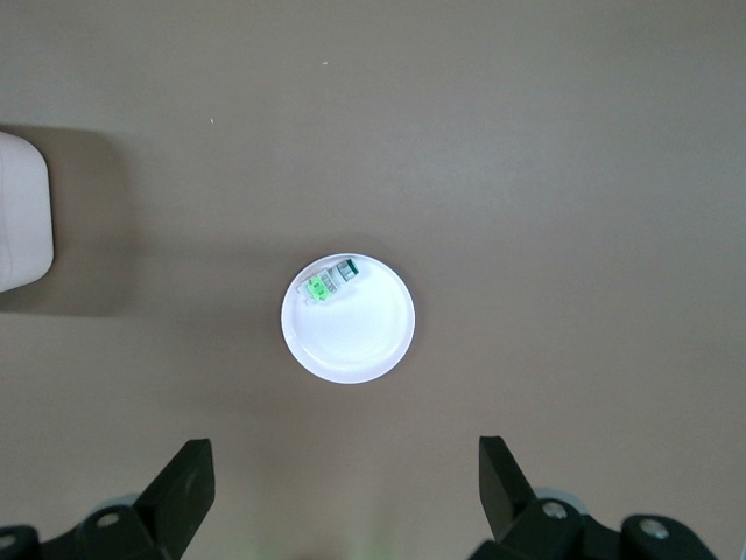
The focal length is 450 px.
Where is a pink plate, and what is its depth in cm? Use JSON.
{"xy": [367, 344], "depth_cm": 64.3}
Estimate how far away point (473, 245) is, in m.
0.622
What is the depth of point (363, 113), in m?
0.593
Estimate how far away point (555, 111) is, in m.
0.591
